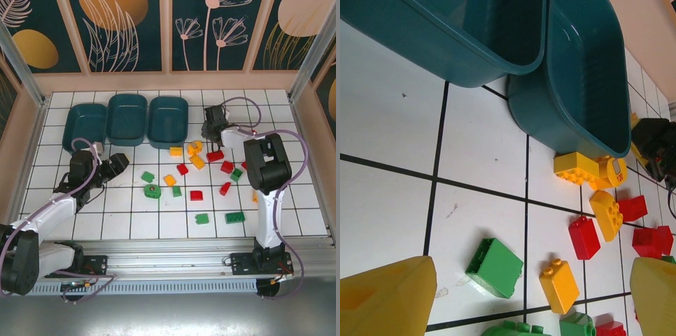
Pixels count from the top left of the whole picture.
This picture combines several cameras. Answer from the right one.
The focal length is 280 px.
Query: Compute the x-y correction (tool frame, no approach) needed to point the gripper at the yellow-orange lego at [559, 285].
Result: 27 millimetres to the right / 142 millimetres down
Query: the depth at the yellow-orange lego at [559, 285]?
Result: ~262 millimetres
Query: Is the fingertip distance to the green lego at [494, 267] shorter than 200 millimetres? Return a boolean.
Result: true
